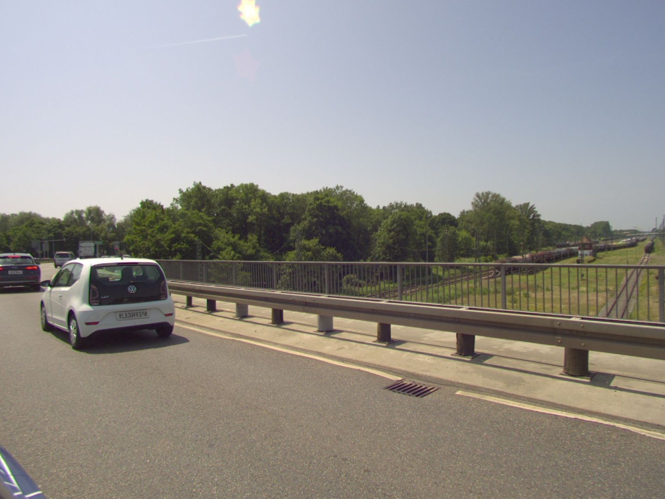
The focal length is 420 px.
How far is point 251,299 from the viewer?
332 inches

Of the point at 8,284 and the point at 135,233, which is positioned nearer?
the point at 8,284

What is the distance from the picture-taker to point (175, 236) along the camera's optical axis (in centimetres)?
7161

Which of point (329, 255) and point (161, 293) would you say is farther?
point (329, 255)

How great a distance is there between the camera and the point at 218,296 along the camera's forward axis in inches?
359

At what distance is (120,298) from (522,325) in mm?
47672

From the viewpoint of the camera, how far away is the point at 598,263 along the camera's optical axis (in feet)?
22.1

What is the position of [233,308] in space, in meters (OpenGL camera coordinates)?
(-2.50, -1.45, -10.53)

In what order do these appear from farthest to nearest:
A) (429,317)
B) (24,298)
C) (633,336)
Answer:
(429,317), (633,336), (24,298)

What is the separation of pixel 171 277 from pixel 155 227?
2923 inches

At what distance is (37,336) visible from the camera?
7.95m

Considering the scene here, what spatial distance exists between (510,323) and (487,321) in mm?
2632

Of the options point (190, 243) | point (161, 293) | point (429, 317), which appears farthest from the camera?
point (190, 243)

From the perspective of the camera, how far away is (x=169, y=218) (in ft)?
256

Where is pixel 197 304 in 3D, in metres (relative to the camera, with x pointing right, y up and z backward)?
(-2.17, -0.85, -6.71)

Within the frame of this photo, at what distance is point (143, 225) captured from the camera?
76004 mm

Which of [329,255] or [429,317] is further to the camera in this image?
[329,255]

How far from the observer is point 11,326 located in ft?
30.4

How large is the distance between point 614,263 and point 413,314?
4951 centimetres

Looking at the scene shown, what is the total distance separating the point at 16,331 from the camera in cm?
865

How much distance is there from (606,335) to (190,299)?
47718 mm

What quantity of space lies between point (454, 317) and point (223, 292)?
48038 millimetres

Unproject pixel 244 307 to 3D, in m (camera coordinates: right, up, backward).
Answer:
(-1.92, -1.24, -9.12)
